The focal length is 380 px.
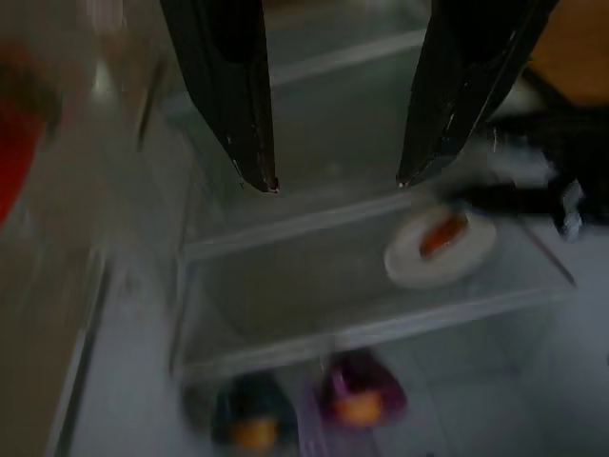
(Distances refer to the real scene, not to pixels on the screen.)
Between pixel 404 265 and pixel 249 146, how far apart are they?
453mm

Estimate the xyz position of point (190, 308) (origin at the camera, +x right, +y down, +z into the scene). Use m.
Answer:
(-0.154, 0.098, 0.504)

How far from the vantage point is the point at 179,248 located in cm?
53.1

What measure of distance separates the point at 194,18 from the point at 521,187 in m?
0.230

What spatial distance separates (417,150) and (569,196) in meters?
0.168

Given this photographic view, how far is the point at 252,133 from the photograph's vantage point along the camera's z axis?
0.079 meters

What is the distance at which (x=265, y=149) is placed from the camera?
84 millimetres

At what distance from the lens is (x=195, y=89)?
72 millimetres

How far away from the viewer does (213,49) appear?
0.210 ft

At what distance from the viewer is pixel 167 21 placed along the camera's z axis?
0.064m

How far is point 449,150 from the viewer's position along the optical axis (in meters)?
0.082

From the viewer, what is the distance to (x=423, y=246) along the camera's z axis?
19.51 inches

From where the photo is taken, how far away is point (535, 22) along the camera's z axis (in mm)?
60

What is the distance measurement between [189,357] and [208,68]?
1.427 ft

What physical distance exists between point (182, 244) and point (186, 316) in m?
0.115

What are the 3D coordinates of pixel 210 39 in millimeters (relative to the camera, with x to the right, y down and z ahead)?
(-16, -33, 63)

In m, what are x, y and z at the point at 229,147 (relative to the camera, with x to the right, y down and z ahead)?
(-0.017, -0.019, 0.082)

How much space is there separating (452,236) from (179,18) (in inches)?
18.46
